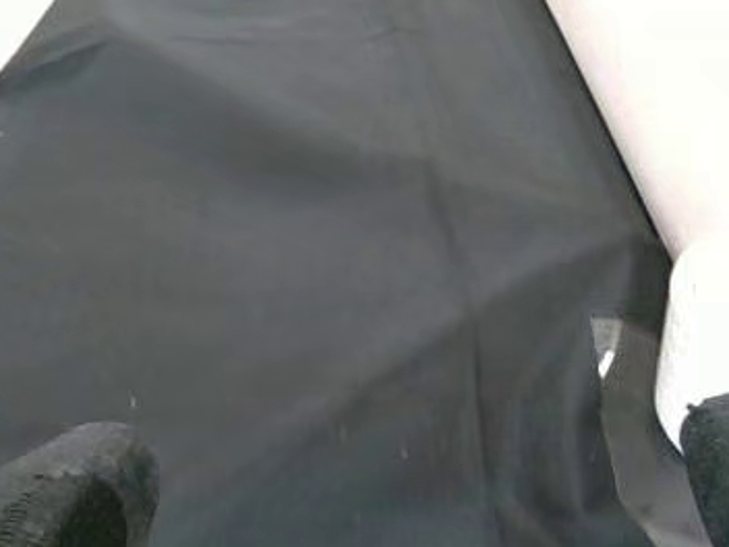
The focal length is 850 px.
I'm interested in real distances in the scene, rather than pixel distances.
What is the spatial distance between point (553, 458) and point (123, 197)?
0.168 m

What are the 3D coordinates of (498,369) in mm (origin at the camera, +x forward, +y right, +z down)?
(204, 32, 24)

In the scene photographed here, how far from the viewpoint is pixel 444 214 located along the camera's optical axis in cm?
25.9

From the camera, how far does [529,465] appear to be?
0.180m

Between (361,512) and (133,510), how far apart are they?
0.091 metres

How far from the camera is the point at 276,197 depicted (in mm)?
272

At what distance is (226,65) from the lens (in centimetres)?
35.6

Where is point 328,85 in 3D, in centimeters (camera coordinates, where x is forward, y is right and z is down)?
(33.7, -1.5, -7.3)

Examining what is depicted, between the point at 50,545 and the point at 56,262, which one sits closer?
the point at 50,545

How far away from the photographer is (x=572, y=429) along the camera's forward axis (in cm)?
18.6

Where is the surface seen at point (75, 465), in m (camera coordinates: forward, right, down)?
(0.082, -0.029, 0.019)

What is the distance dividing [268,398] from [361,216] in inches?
3.17

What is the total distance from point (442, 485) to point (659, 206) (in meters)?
0.121

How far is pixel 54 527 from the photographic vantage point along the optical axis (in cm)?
7.2

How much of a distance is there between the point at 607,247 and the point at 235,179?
12.2 centimetres

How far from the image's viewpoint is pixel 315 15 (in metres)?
0.404

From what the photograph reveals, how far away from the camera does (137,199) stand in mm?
276

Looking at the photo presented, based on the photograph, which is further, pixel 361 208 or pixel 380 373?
pixel 361 208

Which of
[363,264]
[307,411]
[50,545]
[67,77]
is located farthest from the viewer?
[67,77]

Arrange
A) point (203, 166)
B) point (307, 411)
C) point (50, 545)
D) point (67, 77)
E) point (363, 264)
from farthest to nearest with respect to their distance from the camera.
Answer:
point (67, 77) → point (203, 166) → point (363, 264) → point (307, 411) → point (50, 545)

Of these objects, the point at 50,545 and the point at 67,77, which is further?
the point at 67,77

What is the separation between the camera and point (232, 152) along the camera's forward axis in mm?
296

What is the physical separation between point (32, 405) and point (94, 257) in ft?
0.197
